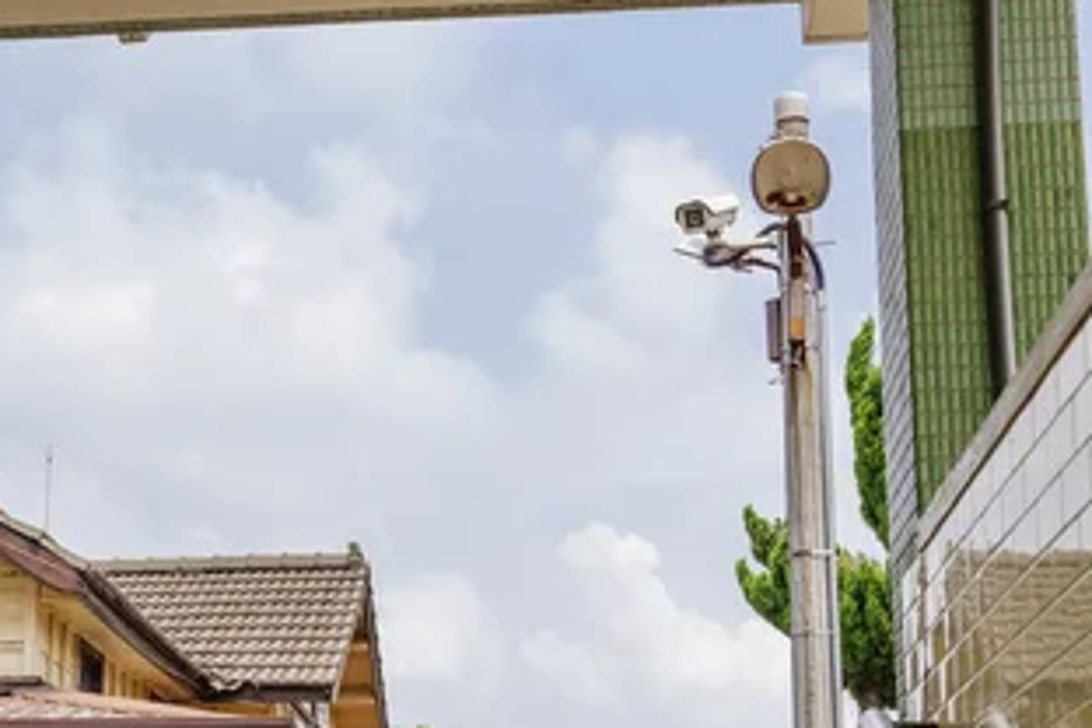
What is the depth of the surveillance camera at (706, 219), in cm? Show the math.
Endpoints: (673, 218), (739, 211)
Physical span: about 32.7 cm
Apparent span = sqrt((739 - 673)^2 + (218 - 211)^2) = 66 px
Focal length: about 2090 px
Depth = focal length * physical span / apparent span = 2090 * 32.7 / 66 = 1035.5 cm
